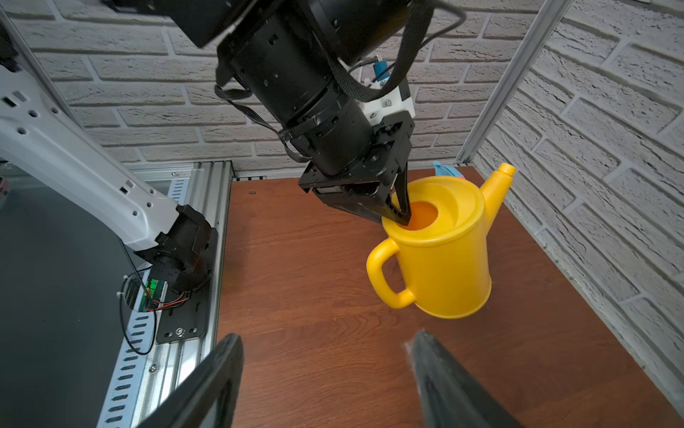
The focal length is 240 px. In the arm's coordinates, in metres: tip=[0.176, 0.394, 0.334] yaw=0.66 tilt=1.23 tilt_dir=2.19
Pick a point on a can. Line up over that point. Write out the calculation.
Can: pixel (440, 259)
Spot straight below the gripper: (305, 424)
Gap right in the image ≈ 0.104 m
Gap up in the image ≈ 0.089 m
Image right, in the arm's axes = (cos(yaw), sin(yaw)) = (cos(0.66), sin(0.66)) = (0.790, 0.613)
Image up, in the arm's axes = (-sin(yaw), cos(yaw)) = (-0.613, 0.790)
Move = gap right · image right + gap up · image up = 0.104 · (0.790, 0.613) + 0.089 · (-0.613, 0.790) = (0.028, 0.134) m
New position = tip + move = (0.176, 0.394) + (0.028, 0.134) = (0.204, 0.528) m
Distance to move = √(0.028² + 0.134²) = 0.137 m
Lined up to begin with (within 0.02 m)? 0.137 ≥ 0.02, so no
